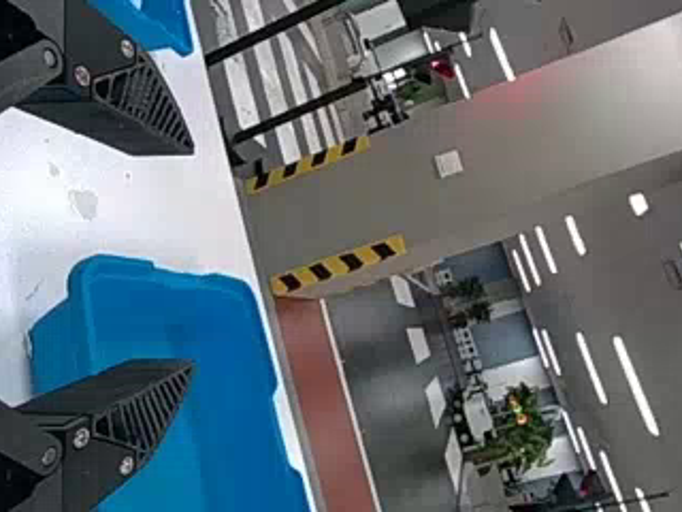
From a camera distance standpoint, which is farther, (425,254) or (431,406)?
(431,406)

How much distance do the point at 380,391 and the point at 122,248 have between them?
4.155 meters

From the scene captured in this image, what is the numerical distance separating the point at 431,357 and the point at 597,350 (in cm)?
280.6

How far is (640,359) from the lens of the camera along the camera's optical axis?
528.0cm

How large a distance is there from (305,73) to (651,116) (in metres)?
4.526

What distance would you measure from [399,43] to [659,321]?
8.079 metres

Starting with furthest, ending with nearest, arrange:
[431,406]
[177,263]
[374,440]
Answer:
[431,406] > [374,440] > [177,263]

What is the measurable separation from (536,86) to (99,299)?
2.530 m

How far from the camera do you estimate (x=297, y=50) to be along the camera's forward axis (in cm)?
594.0

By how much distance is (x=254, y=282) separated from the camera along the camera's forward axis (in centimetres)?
70.1

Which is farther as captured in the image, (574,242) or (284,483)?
(574,242)

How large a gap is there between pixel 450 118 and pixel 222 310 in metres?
2.277

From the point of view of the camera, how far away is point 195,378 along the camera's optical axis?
0.490 m

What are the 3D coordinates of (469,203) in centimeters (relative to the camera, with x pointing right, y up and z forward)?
(66.9, 27.1, 238.5)

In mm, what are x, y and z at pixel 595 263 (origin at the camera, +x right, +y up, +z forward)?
(3165, -94, 5649)

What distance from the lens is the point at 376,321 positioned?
5.140 meters

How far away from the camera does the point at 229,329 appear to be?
49.5 cm

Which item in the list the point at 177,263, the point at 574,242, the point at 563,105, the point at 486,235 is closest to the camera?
the point at 177,263

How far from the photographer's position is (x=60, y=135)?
1.389ft

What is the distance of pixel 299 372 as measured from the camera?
2700 millimetres

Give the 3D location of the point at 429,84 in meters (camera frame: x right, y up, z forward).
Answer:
(1.677, 3.253, 8.695)

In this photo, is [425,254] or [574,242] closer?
[425,254]

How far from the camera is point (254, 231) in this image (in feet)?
8.981
